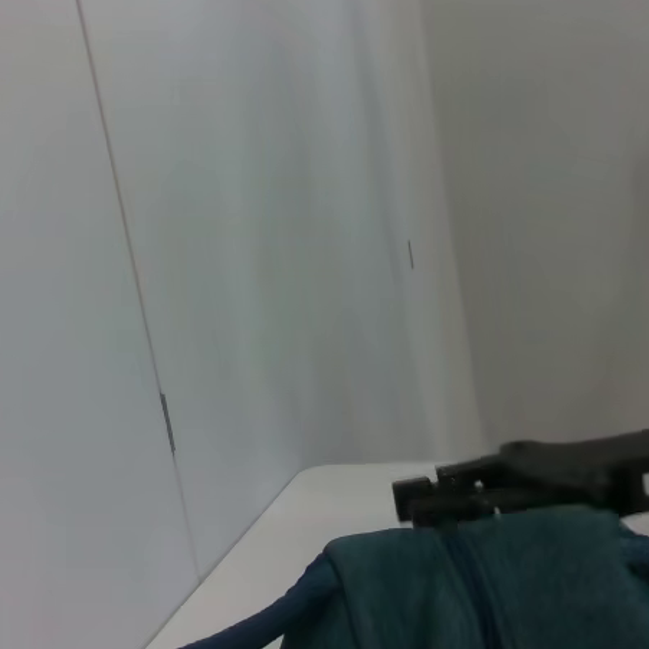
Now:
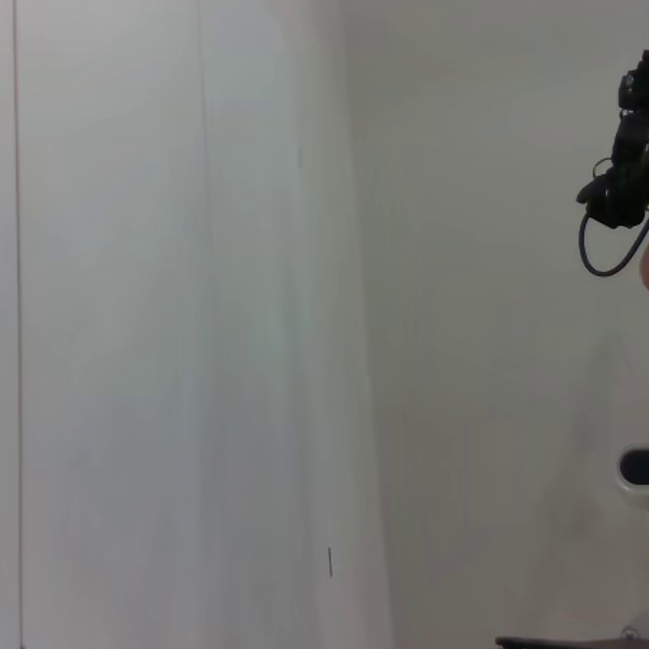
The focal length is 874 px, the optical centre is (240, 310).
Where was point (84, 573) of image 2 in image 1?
[202, 318]
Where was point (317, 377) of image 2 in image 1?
[381, 63]
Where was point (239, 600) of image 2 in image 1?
[338, 311]
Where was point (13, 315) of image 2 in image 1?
[82, 49]
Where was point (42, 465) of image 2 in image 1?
[144, 217]
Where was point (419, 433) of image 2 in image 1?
[486, 108]
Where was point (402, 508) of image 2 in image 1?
[470, 189]
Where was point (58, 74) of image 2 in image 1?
out of view
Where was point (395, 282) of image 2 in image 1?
out of view
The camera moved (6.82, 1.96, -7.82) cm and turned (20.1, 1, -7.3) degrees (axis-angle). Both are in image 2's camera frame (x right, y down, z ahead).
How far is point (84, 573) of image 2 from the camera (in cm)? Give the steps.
Same point in image 1: (202, 318)
Lens distortion: small
Without the rotation = (202, 318) rotated by (-20.1, -1, 7.3) degrees = (162, 632)
Disparity in x = 162 - 84 = 78 px
Pixels from centre = 162 - 240 = -78 px
Depth = (focal length * move right - pixels from centre * move ahead) / disparity = (874 * 6.82 - (-78) * (-7.82)) / 78 = (5960.68 - 609.96) / 78 = 5350.72 / 78 = 68.6 cm
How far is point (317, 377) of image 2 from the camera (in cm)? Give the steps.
Same point in image 1: (381, 63)
Lens distortion: small
Without the rotation = (381, 63) rotated by (-20.1, -1, 7.3) degrees = (371, 394)
Disparity in x = 371 - 317 = 54 px
Pixels from centre = 371 - 240 = 131 px
Depth = (focal length * move right - pixels from centre * move ahead) / disparity = (874 * 6.82 - 131 * (-7.82)) / 54 = (5960.68 - (-1024.42)) / 54 = 6985.1 / 54 = 129.4 cm
